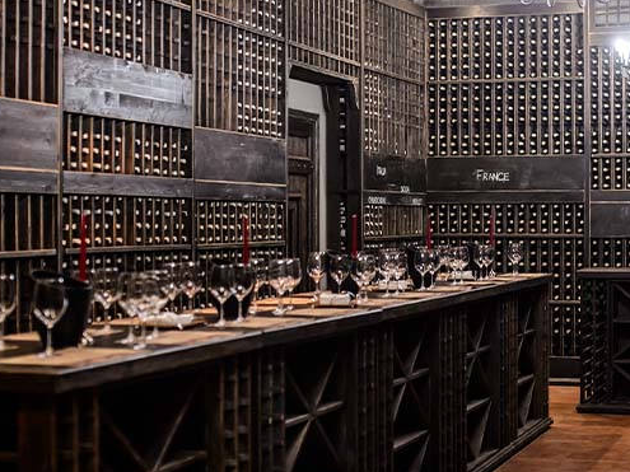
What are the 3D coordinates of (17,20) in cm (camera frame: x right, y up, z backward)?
(-140, 102, -565)

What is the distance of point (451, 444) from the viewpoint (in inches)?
235

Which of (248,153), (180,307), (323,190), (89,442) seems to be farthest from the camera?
(323,190)

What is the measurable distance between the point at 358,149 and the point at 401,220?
1.13 meters

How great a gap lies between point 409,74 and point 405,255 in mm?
4941

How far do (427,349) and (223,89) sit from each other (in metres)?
2.60

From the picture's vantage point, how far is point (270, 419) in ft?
13.5

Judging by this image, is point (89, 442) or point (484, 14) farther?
point (484, 14)

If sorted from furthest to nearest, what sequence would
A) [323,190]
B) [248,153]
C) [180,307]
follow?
[323,190] > [248,153] > [180,307]

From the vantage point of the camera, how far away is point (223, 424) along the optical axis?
3.86 meters

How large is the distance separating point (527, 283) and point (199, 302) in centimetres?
239

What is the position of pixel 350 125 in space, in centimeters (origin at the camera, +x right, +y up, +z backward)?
(30, 92, -971)

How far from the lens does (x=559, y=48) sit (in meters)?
10.7

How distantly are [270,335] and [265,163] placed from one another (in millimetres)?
4075

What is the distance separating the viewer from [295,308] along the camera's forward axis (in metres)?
4.95

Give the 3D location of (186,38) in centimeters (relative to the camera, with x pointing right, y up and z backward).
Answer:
(-77, 120, -713)

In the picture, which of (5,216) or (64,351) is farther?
(5,216)

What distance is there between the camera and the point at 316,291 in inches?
216

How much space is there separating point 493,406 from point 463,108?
4.76 metres

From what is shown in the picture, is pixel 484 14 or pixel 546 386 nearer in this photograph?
pixel 546 386

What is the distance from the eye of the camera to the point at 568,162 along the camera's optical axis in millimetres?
10578

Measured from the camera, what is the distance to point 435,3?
37.1 ft

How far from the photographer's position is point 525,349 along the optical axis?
780 cm
